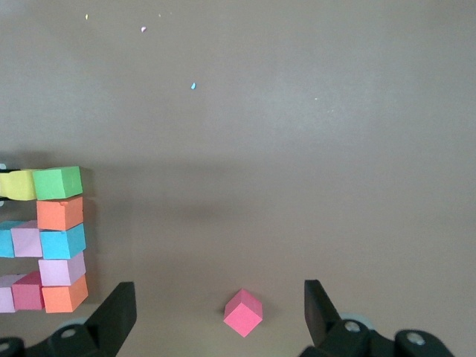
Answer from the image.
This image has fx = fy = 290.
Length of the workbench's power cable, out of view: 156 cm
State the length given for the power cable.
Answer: 156 cm
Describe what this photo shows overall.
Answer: A plain grey-brown surface takes up most of the view, with colourful blocks stacked or grouped at the left edge. A single pink block sits apart near the bottom, between two black gripper fingers. A few tiny pale and blue specks are scattered near the top.
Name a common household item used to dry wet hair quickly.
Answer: A hair dryer
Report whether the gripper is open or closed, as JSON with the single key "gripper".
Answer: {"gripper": "open"}
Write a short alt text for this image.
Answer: Black gripper fingers on either side of a lone pink block, with a group of colourful blocks at the left.
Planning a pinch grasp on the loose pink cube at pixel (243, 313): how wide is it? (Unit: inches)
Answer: 3.1 in.
